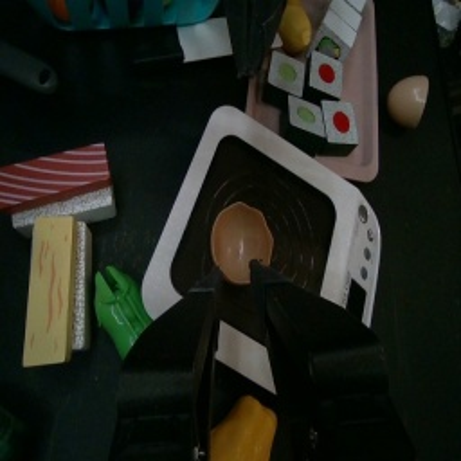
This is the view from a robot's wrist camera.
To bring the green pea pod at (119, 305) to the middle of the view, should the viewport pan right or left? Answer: Left.
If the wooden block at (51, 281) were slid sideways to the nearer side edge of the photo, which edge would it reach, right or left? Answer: Left.
